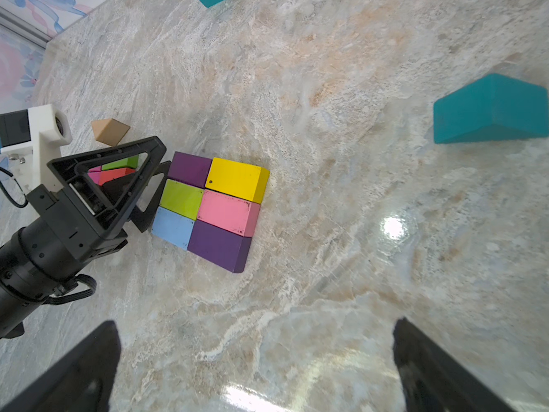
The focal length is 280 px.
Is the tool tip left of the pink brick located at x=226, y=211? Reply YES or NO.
NO

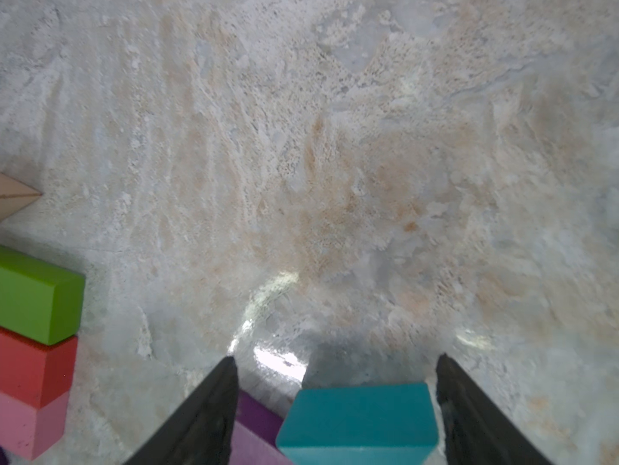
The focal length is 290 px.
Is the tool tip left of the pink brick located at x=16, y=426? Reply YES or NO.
NO

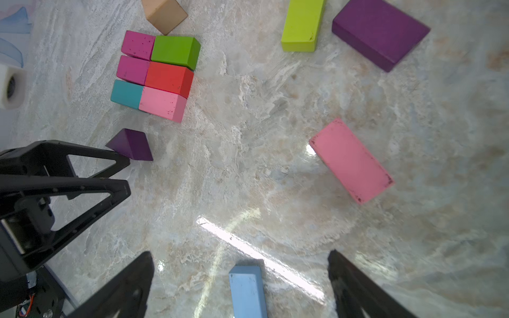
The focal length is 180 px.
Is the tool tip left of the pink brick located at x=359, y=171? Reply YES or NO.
YES

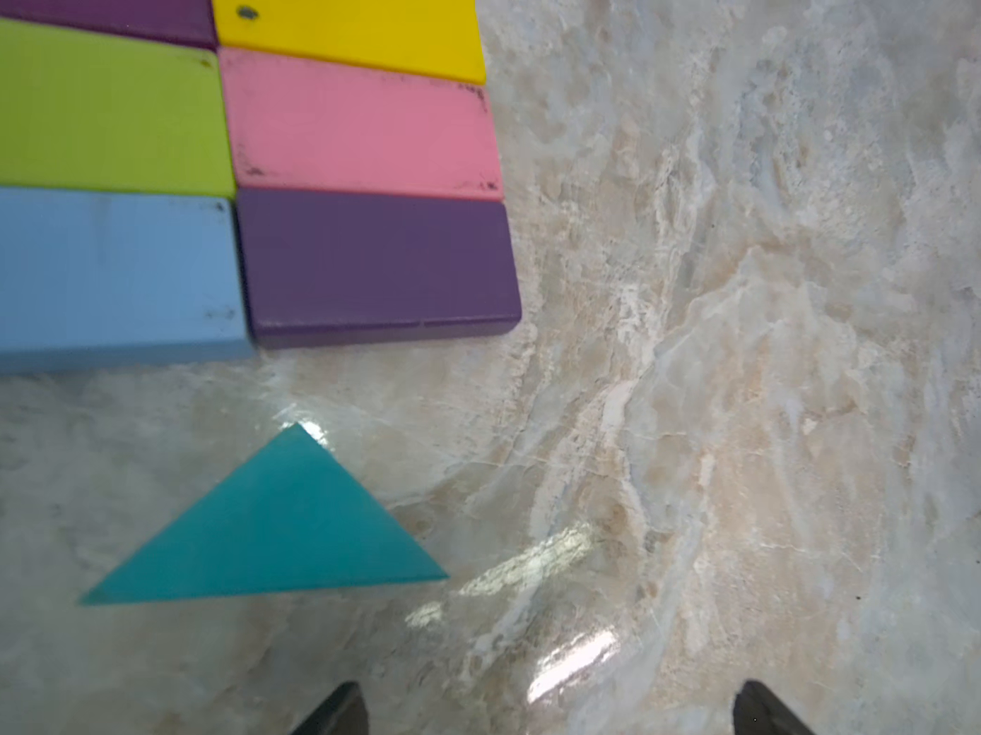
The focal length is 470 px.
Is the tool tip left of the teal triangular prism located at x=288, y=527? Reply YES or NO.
NO

